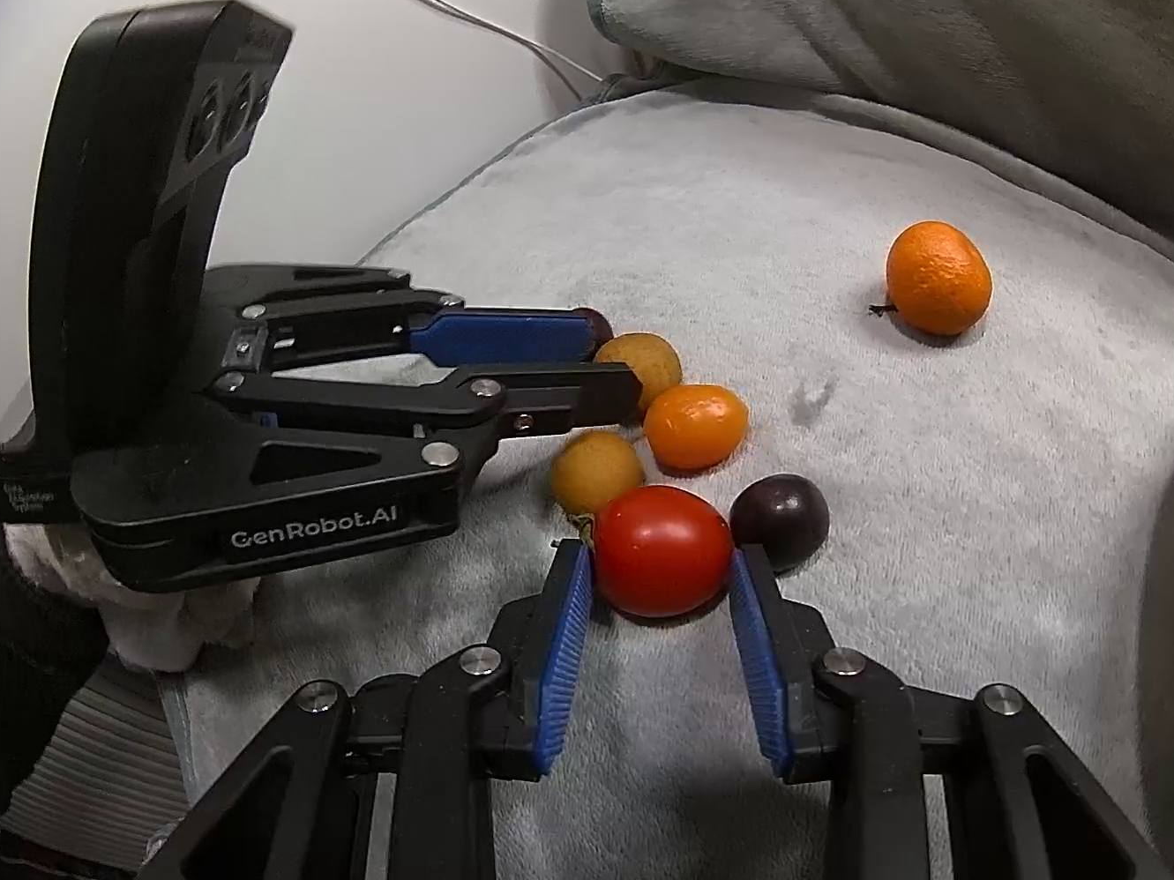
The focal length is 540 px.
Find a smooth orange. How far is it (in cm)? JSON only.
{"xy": [696, 427], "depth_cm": 14.5}
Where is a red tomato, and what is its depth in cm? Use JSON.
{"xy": [661, 542], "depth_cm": 11.5}
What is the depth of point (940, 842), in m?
0.077
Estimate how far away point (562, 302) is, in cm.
21.4
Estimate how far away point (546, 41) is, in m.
0.314
